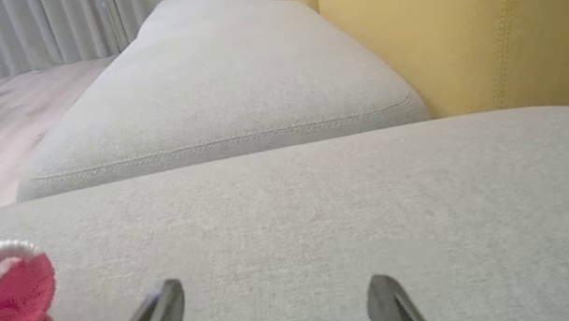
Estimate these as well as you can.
lens-to-surface at (x=475, y=176) distance (centimetres) = 30.2
measured distance the surface at (x=56, y=89) to the surface at (x=334, y=239) (centimetres) = 292.8
closer: the surface at (x=564, y=219) or the surface at (x=118, y=51) = surface at (x=564, y=219)
the surface at (x=519, y=298) z-depth (centimetres) = 19.6
the surface at (x=56, y=89) depth from viewpoint (centimetres) = 279.9
